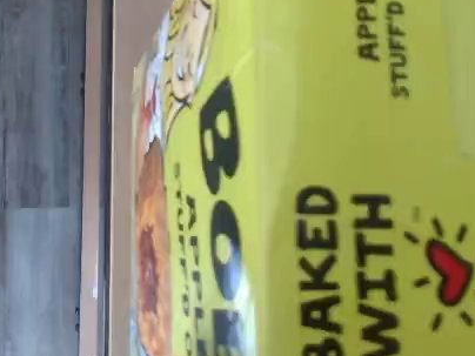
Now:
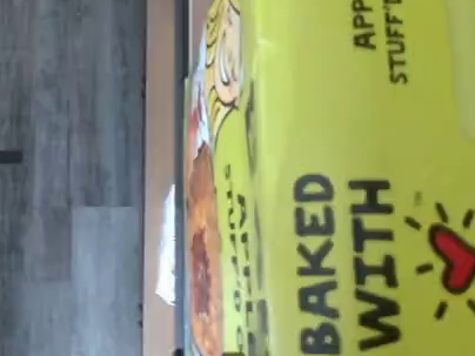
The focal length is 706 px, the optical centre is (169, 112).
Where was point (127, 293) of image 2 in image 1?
[64, 296]
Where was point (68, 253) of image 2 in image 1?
[3, 255]
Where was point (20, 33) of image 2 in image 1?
out of view
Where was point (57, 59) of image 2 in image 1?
out of view
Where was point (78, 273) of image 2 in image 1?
[13, 276]
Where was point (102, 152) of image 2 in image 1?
[40, 151]
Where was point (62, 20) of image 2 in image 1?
out of view
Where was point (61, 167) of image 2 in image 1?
out of view
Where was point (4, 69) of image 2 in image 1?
out of view
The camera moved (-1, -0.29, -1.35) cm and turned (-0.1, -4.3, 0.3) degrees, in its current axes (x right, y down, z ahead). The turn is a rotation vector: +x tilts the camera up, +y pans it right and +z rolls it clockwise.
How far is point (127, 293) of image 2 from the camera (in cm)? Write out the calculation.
In image 1: (64, 296)
Lens distortion: small
Without the rotation = (64, 296) rotated by (0.1, 4.3, -0.3) degrees = (119, 294)
Parallax in x = 119 - 127 = -8 px, too small to triangulate
Estimated depth ≈ 97.5 cm
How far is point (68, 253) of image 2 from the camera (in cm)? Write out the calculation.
In image 1: (3, 255)
Lens distortion: small
Without the rotation = (3, 255) rotated by (0.1, 4.3, -0.3) degrees = (59, 252)
Parallax in x = 59 - 68 = -9 px, too small to triangulate
Estimated depth ≈ 98.1 cm
